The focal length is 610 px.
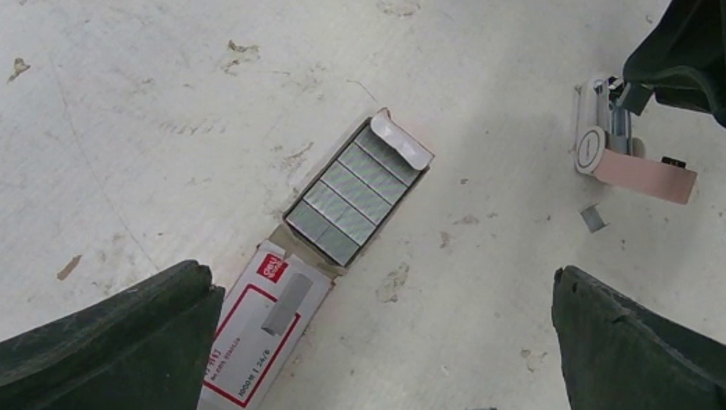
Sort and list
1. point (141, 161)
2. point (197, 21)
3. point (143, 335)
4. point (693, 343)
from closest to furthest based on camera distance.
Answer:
point (693, 343) < point (143, 335) < point (141, 161) < point (197, 21)

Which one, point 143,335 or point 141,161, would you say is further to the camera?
point 141,161

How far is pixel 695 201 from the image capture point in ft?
1.109

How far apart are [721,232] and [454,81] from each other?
17.9 cm

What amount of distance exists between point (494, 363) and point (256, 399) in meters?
0.115

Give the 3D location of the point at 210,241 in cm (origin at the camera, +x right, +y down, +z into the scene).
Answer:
(-6.8, 1.6, 27.4)

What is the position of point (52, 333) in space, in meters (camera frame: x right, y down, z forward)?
(-0.049, 0.021, 0.099)

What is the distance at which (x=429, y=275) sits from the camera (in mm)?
292

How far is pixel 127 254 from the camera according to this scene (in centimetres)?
26.6

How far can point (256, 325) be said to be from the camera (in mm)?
249

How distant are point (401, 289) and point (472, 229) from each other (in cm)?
4.9

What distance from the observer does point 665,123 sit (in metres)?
0.347

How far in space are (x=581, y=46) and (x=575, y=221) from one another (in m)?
0.107

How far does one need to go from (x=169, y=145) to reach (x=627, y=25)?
0.274 meters

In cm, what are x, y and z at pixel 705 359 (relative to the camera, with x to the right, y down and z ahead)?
(4.9, 2.2, 8.3)

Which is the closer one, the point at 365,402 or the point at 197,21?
the point at 365,402

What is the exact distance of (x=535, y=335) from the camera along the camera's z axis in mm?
297

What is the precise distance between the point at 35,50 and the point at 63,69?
0.57 inches

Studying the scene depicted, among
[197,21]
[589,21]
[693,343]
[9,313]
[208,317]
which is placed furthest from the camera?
[589,21]

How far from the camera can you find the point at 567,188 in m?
0.322

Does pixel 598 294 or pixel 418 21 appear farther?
pixel 418 21

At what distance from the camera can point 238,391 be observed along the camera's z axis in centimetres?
24.1

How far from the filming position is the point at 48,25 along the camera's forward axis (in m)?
0.283
